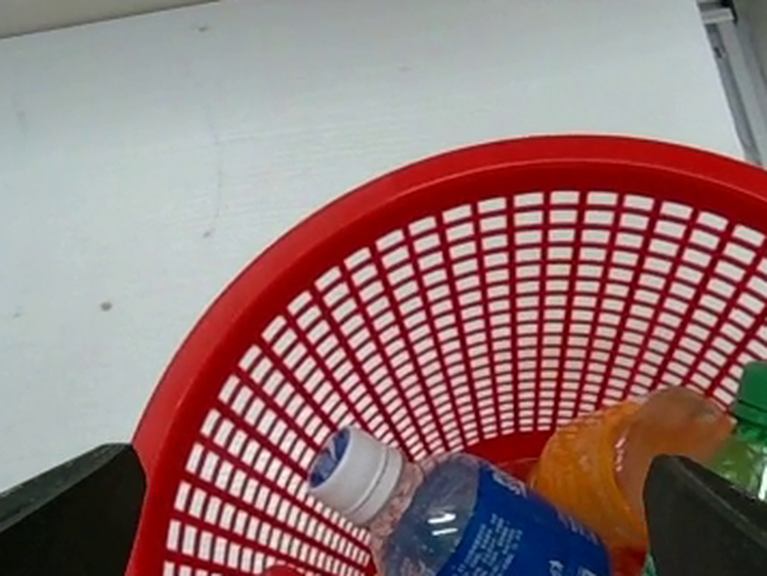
If I put my fingers on the right side of the orange bottle at (630, 454), from the camera's view, are they between the orange bottle at (630, 454) and the blue-label bottle at (501, 562)?
No.

If the camera pans steadily, which direction, right or left, keeps the orange bottle at (630, 454) in view the longest?
Right.

If you cut the photo in half but wanted to keep the blue-label bottle at (501, 562), which half would you throw away, left or right?
Left.

